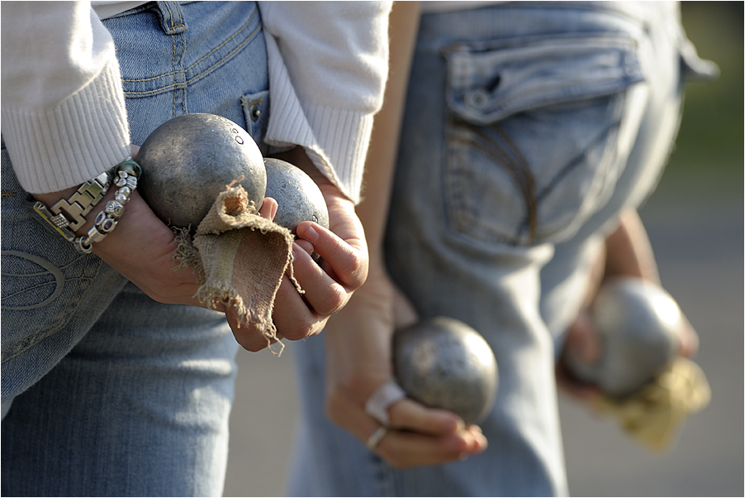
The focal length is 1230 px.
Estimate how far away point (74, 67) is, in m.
0.681
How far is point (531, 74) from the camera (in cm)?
103.7
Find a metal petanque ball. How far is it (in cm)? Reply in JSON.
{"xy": [196, 166], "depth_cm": 72.1}
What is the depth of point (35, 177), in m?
0.701
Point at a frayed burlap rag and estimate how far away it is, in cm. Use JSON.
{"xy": [239, 260], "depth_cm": 71.2}
